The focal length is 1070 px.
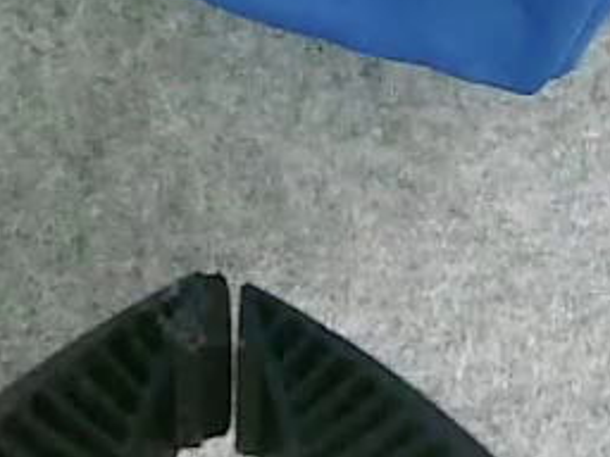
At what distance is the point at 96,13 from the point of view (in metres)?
0.229

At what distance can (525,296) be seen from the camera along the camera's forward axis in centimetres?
26.7

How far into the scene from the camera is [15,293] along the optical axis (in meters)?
0.251

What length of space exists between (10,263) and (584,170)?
13.6 centimetres

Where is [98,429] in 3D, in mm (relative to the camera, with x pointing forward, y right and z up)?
(107, -20, -19)

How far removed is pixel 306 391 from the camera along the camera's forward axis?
0.114 m

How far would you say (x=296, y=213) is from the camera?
25.1cm

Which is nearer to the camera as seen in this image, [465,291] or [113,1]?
[113,1]

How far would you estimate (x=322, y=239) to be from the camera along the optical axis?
0.255 meters

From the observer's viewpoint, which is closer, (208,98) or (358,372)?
(358,372)

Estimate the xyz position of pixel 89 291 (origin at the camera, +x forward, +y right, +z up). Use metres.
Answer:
(0.253, -0.050, -0.015)

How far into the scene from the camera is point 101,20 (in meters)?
0.229

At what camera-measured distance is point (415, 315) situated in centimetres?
26.6

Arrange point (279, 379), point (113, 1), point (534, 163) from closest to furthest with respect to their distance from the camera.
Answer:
point (279, 379) → point (113, 1) → point (534, 163)

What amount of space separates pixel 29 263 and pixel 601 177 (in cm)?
13.6

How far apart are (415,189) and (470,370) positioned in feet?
0.169

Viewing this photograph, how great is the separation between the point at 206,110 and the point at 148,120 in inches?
0.51

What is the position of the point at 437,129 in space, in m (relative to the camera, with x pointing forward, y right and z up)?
(0.248, 0.031, 0.023)

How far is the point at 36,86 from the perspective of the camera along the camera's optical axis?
0.765ft

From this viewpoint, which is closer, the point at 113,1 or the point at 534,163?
the point at 113,1

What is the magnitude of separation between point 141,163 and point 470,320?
90 millimetres

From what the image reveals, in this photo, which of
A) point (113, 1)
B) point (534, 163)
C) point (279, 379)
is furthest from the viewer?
point (534, 163)

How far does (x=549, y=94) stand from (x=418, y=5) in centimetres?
7.8
